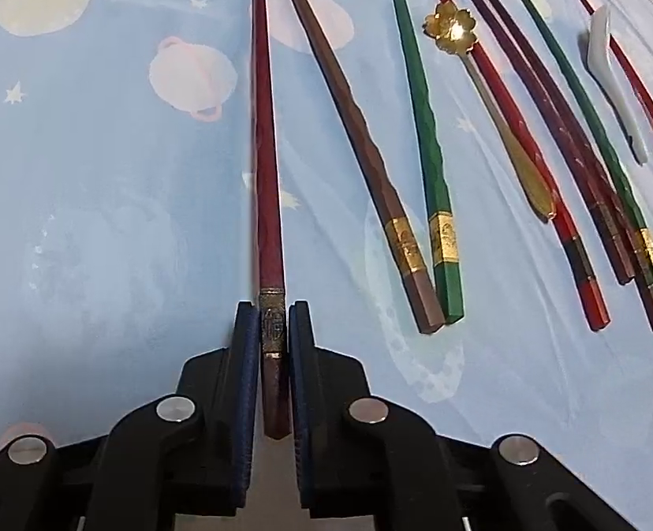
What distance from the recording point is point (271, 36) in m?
0.189

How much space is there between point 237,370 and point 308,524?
0.064m

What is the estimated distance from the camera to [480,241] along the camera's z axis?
0.178 meters

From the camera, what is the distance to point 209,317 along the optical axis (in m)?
0.139

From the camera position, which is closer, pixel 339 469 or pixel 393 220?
pixel 339 469

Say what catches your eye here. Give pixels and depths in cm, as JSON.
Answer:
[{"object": "dark red chopstick", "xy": [264, 119], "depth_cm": 16.9}, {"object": "green chopstick", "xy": [418, 95], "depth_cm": 19.5}, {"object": "gold flower-headed spoon", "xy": [453, 24], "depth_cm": 21.5}, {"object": "brown chopstick", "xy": [348, 108], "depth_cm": 18.1}]

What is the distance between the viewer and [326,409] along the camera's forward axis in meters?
0.081

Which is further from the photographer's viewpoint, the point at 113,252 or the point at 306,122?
the point at 306,122

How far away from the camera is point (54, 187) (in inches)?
5.45

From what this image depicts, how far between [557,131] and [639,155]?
0.227ft

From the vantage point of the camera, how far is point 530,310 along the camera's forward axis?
0.566ft

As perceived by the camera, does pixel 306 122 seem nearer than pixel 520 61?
Yes

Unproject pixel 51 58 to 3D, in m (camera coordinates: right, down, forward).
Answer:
(-0.107, -0.078, 0.155)

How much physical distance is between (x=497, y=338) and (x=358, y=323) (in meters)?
0.052

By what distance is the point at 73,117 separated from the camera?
0.149 m

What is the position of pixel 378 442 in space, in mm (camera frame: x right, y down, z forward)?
(8, 27, 72)

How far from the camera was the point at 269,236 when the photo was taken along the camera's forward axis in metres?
0.152

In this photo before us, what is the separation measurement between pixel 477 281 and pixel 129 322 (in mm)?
117
